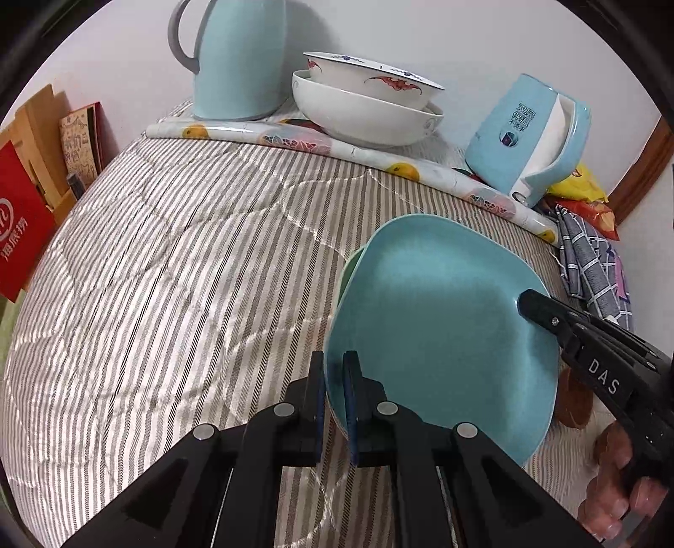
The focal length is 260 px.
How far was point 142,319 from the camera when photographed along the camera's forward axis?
0.145m

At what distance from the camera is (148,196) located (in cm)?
19.6

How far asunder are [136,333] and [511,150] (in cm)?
45.3

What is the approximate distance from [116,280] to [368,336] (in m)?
0.195

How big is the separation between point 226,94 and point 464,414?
0.399 metres

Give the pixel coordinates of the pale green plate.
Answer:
(352, 270)

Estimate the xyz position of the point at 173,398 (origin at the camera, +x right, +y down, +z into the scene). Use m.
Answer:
(-0.098, 0.064, 0.128)

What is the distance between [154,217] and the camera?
0.187 metres

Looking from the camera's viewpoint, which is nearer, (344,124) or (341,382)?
(341,382)

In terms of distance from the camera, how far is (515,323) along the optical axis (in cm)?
14.9

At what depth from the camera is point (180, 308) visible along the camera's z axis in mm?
156

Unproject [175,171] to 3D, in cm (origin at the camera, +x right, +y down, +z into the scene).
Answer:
(-16.7, -12.9, 21.5)

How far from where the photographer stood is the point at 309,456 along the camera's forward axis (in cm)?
6.5

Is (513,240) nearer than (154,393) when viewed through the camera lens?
No

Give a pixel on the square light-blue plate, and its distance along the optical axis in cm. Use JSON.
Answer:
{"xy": [442, 337], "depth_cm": 14.6}

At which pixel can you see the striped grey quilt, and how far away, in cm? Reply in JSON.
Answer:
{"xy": [169, 274], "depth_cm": 16.6}

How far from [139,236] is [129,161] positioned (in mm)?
147

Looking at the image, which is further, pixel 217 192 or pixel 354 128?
pixel 354 128

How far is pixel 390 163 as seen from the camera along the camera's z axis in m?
0.253

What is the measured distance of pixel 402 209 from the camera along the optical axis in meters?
0.244
